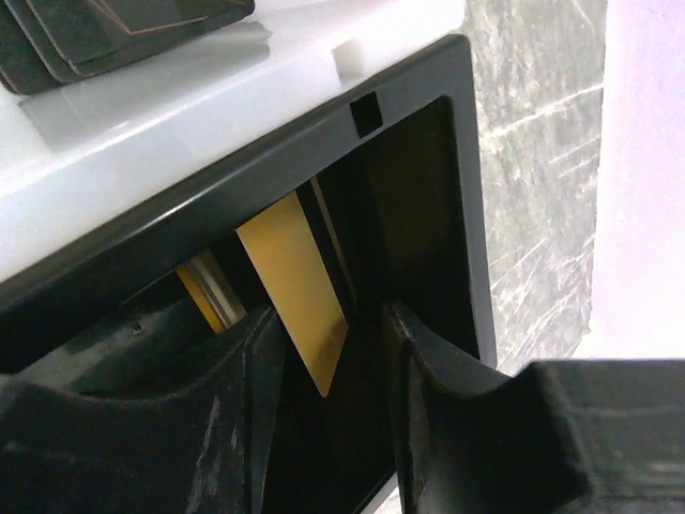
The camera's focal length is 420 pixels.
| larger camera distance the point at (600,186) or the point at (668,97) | the point at (600,186) |
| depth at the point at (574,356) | 20.9 inches |
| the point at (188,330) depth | 6.1 inches |
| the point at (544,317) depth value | 16.2 inches |
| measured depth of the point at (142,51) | 4.2 inches |
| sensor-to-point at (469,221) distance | 4.9 inches |
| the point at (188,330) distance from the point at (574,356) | 20.5 inches |
